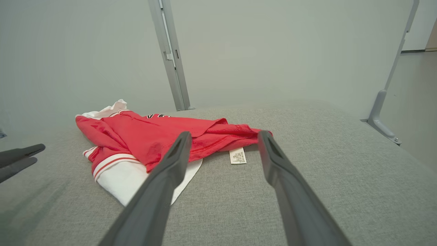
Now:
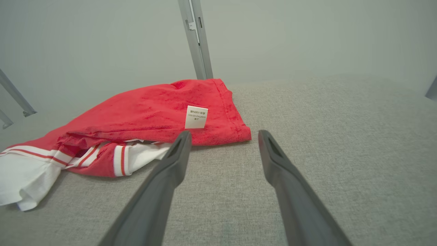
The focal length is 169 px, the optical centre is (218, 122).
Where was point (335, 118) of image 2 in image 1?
[279, 133]
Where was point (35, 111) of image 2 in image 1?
[6, 134]
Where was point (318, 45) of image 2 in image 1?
[278, 73]
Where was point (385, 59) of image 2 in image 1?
[333, 84]
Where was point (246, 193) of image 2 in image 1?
[208, 193]
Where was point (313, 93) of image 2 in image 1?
[267, 114]
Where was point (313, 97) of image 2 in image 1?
[266, 117]
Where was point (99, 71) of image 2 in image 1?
[78, 95]
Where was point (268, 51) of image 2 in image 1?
[237, 78]
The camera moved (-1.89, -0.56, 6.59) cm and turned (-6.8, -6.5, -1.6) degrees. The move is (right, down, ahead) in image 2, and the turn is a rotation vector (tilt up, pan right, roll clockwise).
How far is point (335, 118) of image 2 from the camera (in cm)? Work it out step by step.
In image 1: (279, 133)
Lens distortion: small
Without the rotation = (279, 133) rotated by (6.8, 6.5, 1.6) degrees = (302, 115)
Parallax in x = 302 − 335 = -33 px
Pixels from centre = 302 − 218 = 84 px
Depth = (focal length × move right − pixels from centre × move ahead) ÷ parallax = (169 × (-1.89) − 84 × 6.59) ÷ (-33) = (-319.41 − 553.56) ÷ (-33) = -872.97 ÷ (-33) = 26.5 cm
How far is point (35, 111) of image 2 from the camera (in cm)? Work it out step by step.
In image 1: (6, 134)
Lens distortion: too large to triangulate
Depth by eye ≈ 91.2 cm
